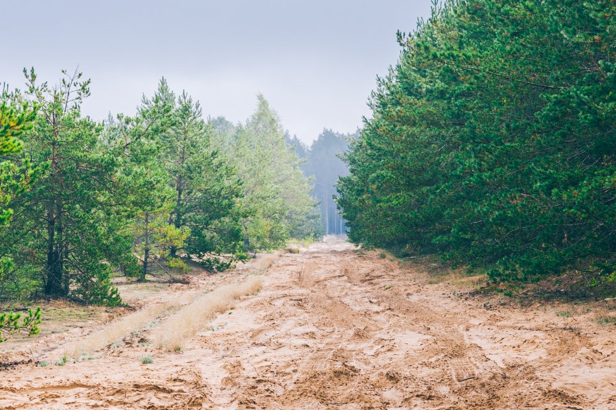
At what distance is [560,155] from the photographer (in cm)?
1715

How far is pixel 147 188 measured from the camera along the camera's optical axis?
24592 mm

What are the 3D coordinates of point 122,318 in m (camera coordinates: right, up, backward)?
(-6.10, -3.72, -20.94)

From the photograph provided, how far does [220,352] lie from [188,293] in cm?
1520

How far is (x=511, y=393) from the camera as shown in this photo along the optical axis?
28.6ft

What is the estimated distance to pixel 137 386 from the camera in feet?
31.8

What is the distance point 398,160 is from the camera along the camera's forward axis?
1111 inches

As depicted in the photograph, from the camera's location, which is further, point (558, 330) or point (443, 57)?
point (443, 57)

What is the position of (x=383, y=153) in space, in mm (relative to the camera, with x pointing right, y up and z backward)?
(4128, 2830, -36844)

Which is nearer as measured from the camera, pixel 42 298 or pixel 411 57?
pixel 42 298

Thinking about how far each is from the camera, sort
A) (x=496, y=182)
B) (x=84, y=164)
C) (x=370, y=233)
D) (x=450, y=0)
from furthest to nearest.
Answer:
(x=370, y=233) → (x=450, y=0) → (x=84, y=164) → (x=496, y=182)

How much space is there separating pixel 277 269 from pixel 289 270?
4.75ft

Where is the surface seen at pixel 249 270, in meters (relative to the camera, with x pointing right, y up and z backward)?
(-3.36, -3.75, -36.49)

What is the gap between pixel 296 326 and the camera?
15.3 metres

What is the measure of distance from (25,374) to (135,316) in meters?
8.84

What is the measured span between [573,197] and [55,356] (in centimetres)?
1168

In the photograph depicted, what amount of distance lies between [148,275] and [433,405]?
29.4 m

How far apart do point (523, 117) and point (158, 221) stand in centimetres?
2006

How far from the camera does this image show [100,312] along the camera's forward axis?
22566mm

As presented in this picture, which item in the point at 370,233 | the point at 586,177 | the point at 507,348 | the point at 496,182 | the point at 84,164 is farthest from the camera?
the point at 370,233

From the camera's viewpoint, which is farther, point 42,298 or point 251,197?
point 251,197

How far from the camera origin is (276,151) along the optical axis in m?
80.1

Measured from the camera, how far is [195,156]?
37.1 metres
